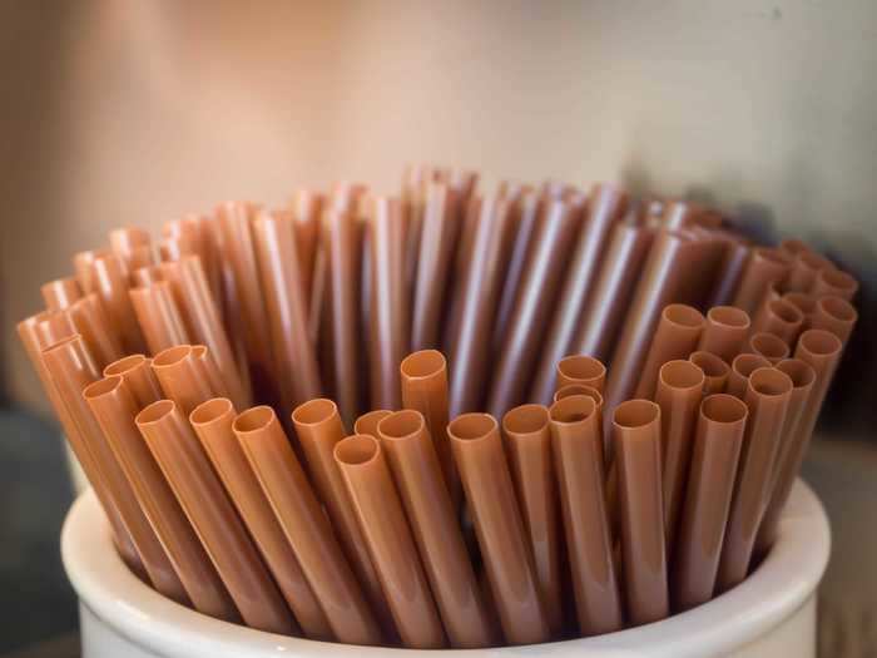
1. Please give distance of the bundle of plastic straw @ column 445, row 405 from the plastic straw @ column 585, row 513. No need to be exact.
Around 3 cm.
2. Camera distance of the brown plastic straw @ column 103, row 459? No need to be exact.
Around 24 cm.
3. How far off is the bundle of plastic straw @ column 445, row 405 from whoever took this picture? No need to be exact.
Around 23 cm.
